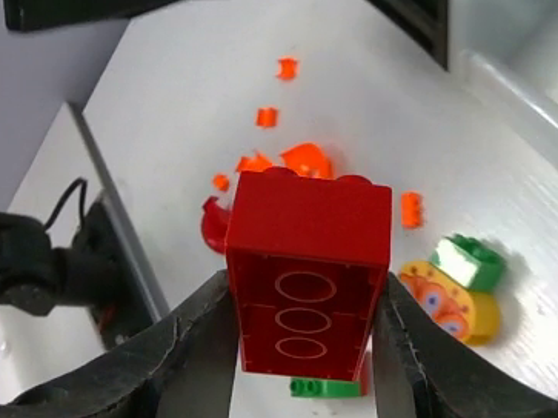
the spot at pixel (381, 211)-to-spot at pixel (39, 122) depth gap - 749 mm
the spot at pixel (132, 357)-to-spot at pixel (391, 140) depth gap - 349 mm
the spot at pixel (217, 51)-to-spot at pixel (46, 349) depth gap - 176 mm
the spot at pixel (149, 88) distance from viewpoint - 708 mm
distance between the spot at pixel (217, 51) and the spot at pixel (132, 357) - 561 mm
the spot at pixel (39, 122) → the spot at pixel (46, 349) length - 311 mm
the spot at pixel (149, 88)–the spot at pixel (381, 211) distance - 631 mm
